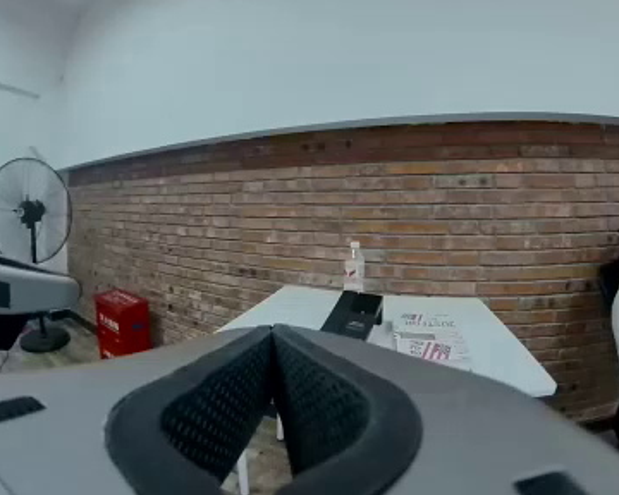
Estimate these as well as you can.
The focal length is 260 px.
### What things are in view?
A fan, a red box, a white table, a bottle, a black object, papers and a brick wall.

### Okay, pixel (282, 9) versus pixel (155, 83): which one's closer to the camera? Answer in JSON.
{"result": "pixel (282, 9)"}

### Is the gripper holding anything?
No, it doesn't appear to be holding or touching anything.

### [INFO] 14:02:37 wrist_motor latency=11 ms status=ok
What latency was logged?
11 ms

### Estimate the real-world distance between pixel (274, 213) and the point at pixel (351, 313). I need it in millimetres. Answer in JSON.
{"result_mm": 644}

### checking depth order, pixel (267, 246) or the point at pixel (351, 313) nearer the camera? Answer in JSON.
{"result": "point at pixel (351, 313)"}

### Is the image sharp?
No, it looks somewhat soft and blurry.

